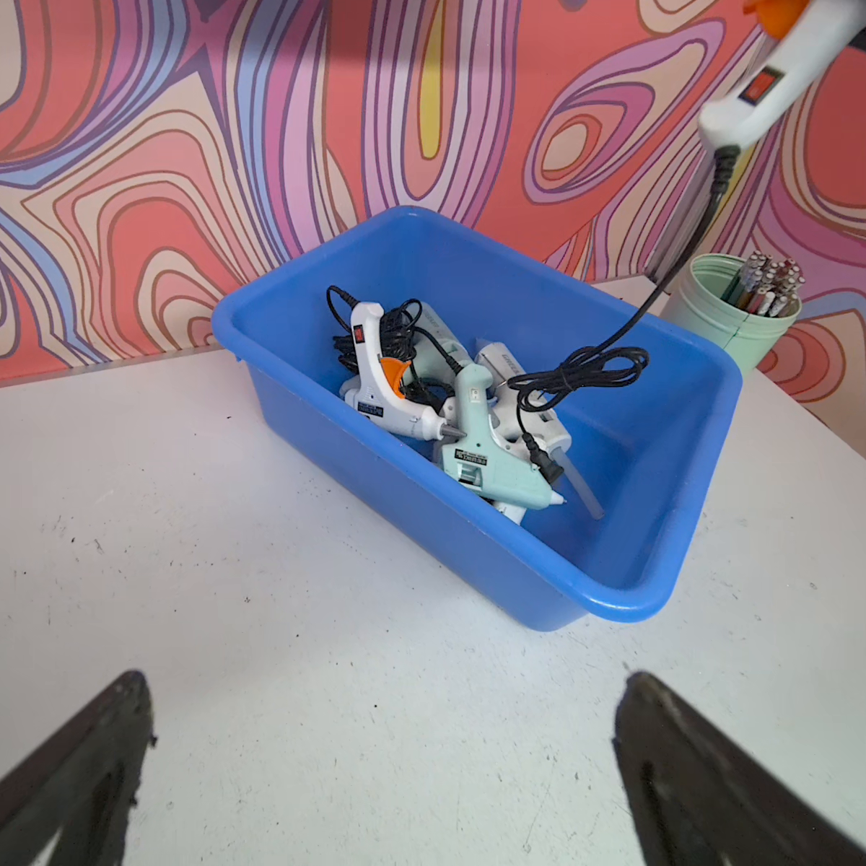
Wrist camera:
Question: How far forward of the tool tip is the blue storage box near column 560, row 566, along the tool axis?
[A] 292 millimetres
[B] 162 millimetres
[C] 90 millimetres
[D] 50 millimetres
Answer: B

Question: how much distance between gripper fingers and the glue gun near column 372, row 392
[A] 696 millimetres
[B] 362 millimetres
Answer: B

Question: Would a move to the left bring the gripper in line with the blue storage box near column 560, row 566?
[A] Yes
[B] No
Answer: B

